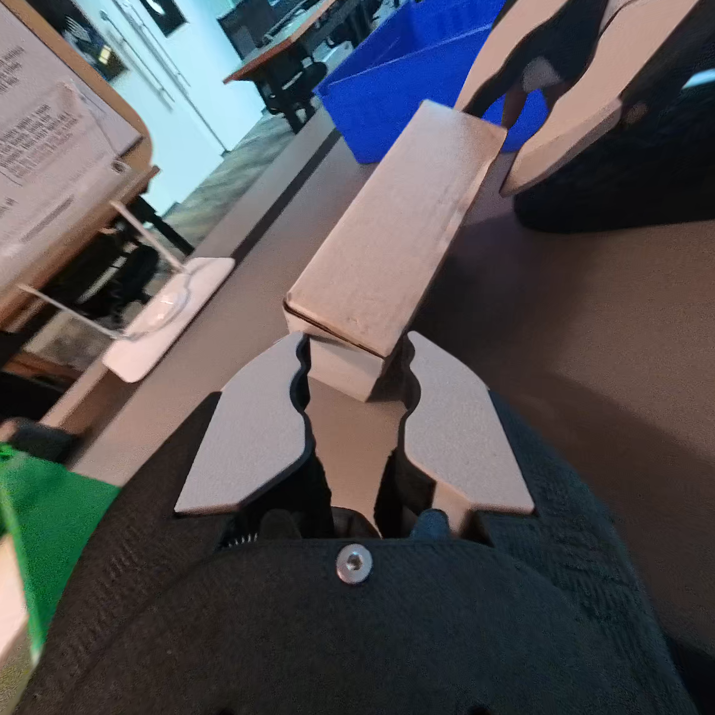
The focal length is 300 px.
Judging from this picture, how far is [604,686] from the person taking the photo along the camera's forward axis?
1.49 inches

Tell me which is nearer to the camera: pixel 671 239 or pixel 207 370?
pixel 671 239

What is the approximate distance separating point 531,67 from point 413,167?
111mm

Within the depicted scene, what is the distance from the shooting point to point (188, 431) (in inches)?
3.11

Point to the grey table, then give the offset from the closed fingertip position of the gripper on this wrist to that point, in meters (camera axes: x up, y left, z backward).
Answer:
(580, 329), offset (0.008, -0.136, -0.038)

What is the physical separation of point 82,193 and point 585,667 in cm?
50.4

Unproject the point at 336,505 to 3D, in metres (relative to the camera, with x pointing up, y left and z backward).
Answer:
(-0.094, 0.013, -0.190)

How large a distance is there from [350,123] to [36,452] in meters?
0.55

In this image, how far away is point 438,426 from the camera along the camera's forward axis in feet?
0.26

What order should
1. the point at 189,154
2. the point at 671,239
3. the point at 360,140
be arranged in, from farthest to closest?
the point at 189,154
the point at 360,140
the point at 671,239

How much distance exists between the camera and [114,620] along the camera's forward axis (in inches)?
1.83

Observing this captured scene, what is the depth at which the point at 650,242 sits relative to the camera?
19.0cm

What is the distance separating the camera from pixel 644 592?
0.386 ft

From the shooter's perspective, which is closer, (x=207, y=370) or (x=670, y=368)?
(x=670, y=368)

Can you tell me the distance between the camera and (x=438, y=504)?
67mm

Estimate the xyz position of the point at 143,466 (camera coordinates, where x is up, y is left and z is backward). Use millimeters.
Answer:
(-25, 50, -70)

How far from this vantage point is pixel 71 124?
33.5 cm

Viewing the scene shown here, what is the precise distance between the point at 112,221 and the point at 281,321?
1.52 metres

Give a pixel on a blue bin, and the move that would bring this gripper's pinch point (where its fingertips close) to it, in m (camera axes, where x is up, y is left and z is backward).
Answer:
[394,92], offset (0.268, -0.040, -0.172)
